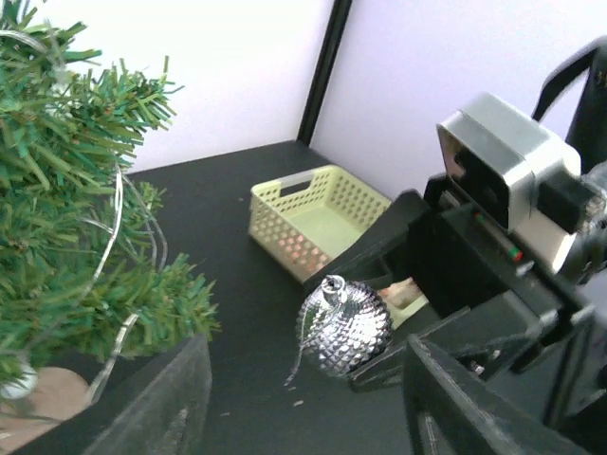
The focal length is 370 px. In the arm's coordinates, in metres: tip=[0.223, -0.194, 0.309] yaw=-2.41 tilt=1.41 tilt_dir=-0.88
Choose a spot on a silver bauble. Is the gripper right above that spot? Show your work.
Silver bauble: pixel (344, 322)
Spot straight below the gripper: below the image
Offset right in the image ~ 0.028 m
Offset up in the image ~ 0.053 m
Image right, in the arm's axes = (cos(yaw), sin(yaw)) = (cos(-2.41), sin(-2.41)) = (-0.744, -0.668)
Image up, in the arm's axes = (-sin(yaw), cos(yaw)) = (0.668, -0.744)
Move = offset right * image right + offset up * image up = 0.028 * (-0.744, -0.668) + 0.053 * (0.668, -0.744) = (0.015, -0.058) m
New position = tip + move = (0.223, -0.194) + (0.015, -0.058) = (0.238, -0.252) m
Distance to move = sqrt(0.015**2 + (-0.058)**2) = 0.060 m
Lined up (within 0.02 m)? 0.060 >= 0.02, so no
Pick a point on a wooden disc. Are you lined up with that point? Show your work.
Wooden disc: pixel (58, 397)
Spot straight below the gripper: below the image
Offset right in the image ~ -0.151 m
Offset up in the image ~ 0.106 m
Image right, in the arm's axes = (cos(yaw), sin(yaw)) = (cos(-2.41), sin(-2.41)) = (-0.744, -0.668)
Image up, in the arm's axes = (-sin(yaw), cos(yaw)) = (0.668, -0.744)
Move = offset right * image right + offset up * image up = -0.151 * (-0.744, -0.668) + 0.106 * (0.668, -0.744) = (0.183, 0.022) m
New position = tip + move = (0.223, -0.194) + (0.183, 0.022) = (0.406, -0.172) m
Distance to move = sqrt(0.183**2 + 0.022**2) = 0.184 m
Lined up (within 0.02 m)? 0.184 >= 0.02, so no
